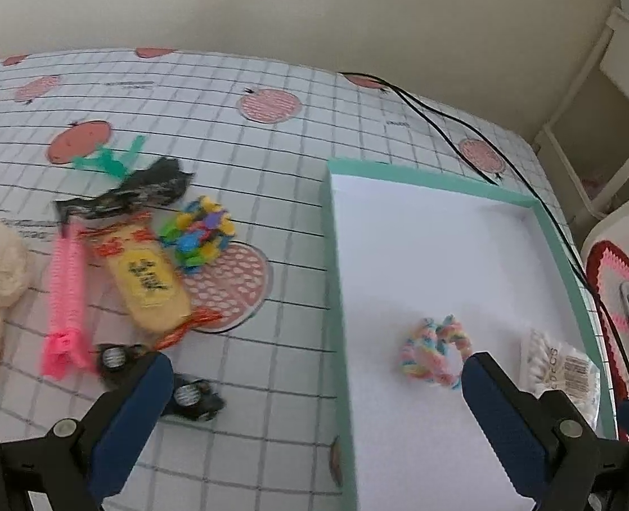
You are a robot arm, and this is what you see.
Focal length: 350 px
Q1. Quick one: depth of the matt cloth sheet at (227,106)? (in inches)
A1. 12.7 inches

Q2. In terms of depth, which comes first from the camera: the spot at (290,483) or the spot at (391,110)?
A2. the spot at (290,483)

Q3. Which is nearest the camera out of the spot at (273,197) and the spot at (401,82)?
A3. the spot at (273,197)

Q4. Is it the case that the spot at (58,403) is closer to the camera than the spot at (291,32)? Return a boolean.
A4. true

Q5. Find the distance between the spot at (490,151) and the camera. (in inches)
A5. 15.1 inches

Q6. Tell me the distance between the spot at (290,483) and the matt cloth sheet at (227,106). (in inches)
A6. 13.0 inches

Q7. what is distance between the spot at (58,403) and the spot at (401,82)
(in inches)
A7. 22.4 inches

